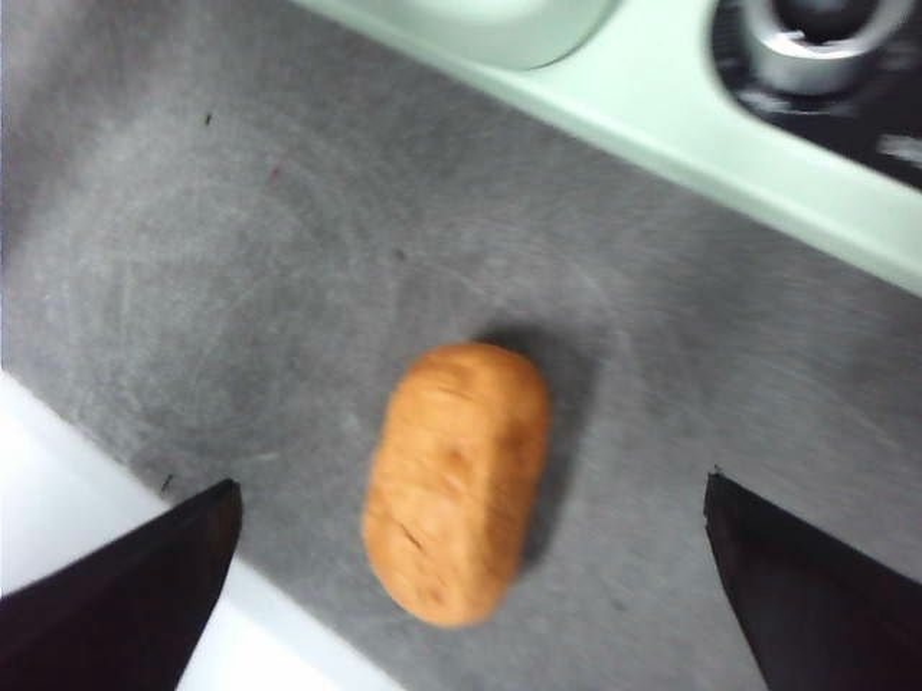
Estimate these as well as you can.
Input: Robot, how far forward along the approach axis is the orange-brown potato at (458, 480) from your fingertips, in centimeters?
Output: 6.0 centimeters
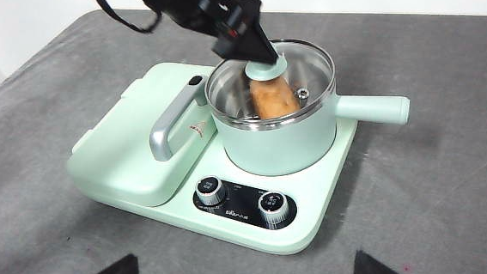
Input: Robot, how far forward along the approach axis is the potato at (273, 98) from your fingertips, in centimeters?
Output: 34.7 centimeters
